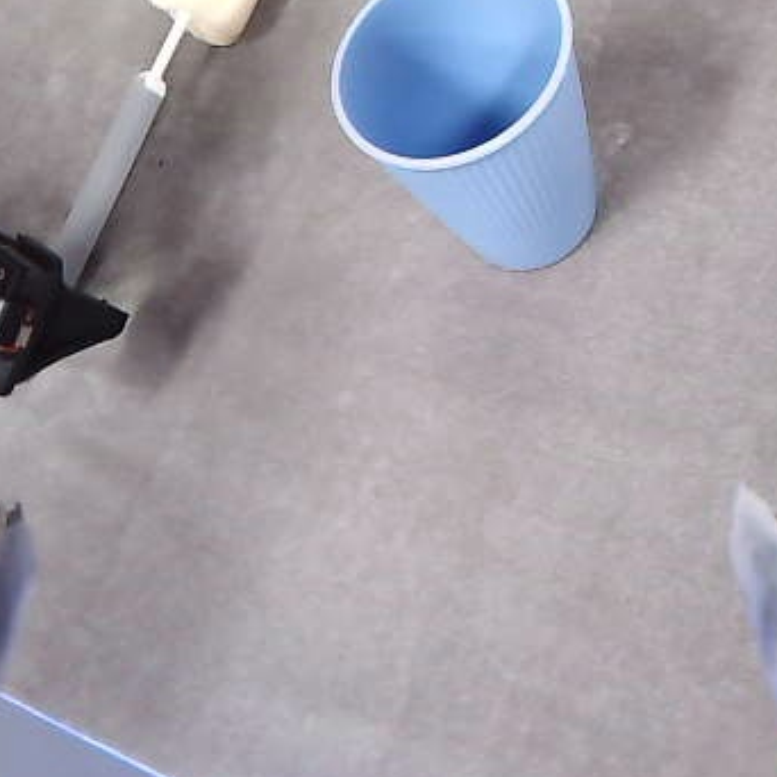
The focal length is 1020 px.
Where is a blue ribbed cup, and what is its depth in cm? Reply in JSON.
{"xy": [453, 85], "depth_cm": 39.7}
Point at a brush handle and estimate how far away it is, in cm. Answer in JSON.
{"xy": [110, 171], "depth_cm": 50.3}
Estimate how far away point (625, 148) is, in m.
0.42
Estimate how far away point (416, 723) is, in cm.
36.4
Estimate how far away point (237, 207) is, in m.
0.48
